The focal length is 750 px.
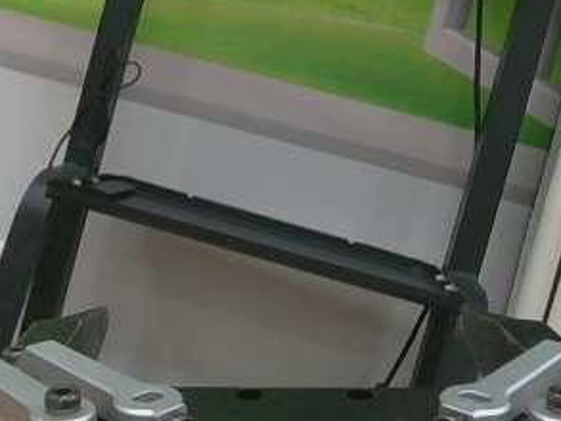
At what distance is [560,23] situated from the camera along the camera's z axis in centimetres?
105.1

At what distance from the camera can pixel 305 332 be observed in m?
1.127

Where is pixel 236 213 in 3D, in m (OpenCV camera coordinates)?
(-0.061, 0.003, 1.025)

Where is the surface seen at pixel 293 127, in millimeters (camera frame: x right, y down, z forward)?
(19, -122, 1095)

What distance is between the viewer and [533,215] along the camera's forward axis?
103.4cm

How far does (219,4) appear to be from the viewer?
42.42 inches

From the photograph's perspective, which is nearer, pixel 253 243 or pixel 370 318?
pixel 253 243

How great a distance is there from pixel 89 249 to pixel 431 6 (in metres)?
0.617

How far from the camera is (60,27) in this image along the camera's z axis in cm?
108.4

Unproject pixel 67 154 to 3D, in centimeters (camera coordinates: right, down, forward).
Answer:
(-28.0, -7.4, 97.4)

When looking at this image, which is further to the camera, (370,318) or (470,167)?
(370,318)

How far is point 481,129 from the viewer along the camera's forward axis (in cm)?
98.4

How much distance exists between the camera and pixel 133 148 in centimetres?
110.4

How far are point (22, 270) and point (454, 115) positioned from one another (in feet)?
2.064

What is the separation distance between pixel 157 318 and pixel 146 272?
0.071 meters

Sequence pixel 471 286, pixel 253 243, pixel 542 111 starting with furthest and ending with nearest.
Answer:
pixel 542 111, pixel 471 286, pixel 253 243

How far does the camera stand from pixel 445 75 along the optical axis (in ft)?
3.548

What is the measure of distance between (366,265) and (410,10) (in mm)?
410

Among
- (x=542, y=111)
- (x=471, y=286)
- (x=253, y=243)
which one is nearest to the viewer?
(x=253, y=243)

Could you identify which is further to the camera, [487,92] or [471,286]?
[487,92]

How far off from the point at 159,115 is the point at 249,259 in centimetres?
25.0

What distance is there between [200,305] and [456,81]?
0.498 meters

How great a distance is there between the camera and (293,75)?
1.086m
